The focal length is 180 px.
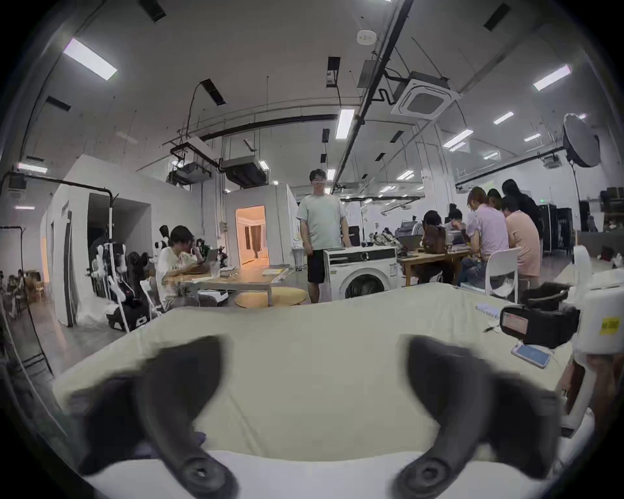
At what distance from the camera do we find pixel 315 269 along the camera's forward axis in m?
2.00

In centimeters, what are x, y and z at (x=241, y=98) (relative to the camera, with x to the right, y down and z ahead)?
(-201.5, -431.6, 383.5)

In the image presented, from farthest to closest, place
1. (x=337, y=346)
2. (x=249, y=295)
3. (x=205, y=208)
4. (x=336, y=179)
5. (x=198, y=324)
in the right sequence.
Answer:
(x=336, y=179), (x=205, y=208), (x=249, y=295), (x=198, y=324), (x=337, y=346)

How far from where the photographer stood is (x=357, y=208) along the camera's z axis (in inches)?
322.41

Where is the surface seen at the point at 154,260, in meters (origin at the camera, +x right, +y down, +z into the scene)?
(-3.028, 0.189, 2.701)

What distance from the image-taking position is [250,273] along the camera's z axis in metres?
1.45

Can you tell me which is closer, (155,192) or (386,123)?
(155,192)

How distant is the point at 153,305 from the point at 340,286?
1853 millimetres

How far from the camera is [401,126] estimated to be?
5631mm

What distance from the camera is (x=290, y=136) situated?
249.33 inches

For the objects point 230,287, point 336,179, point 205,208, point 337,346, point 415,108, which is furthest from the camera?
point 336,179

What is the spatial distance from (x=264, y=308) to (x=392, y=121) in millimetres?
7516

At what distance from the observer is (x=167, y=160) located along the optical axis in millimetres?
4273

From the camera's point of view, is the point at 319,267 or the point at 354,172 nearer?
the point at 319,267

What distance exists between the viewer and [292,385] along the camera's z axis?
1.364 ft

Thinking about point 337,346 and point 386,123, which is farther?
point 386,123

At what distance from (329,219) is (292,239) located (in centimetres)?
465.1

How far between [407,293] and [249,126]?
4.33 m

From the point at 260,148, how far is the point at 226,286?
7253 millimetres

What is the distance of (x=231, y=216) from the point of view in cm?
613.3

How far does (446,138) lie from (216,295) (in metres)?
8.96

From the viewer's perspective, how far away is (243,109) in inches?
167.10

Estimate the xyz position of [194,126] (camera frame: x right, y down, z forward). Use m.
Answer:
(-3.840, -4.035, 4.319)
